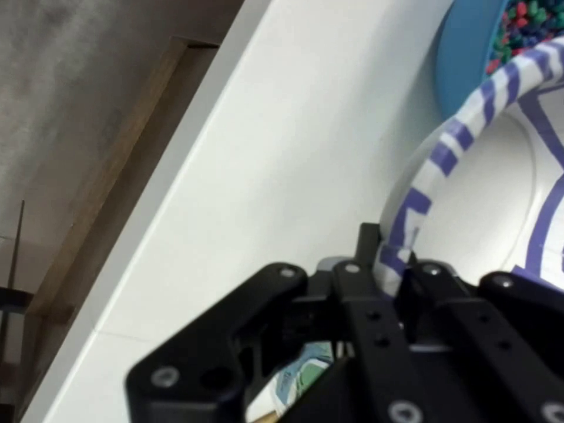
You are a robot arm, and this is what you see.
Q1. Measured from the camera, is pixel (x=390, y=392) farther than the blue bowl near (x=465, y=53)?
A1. Nope

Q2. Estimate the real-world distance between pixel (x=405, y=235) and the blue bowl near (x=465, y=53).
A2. ~15.1 cm

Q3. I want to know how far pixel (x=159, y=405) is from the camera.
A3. ~7.9 cm

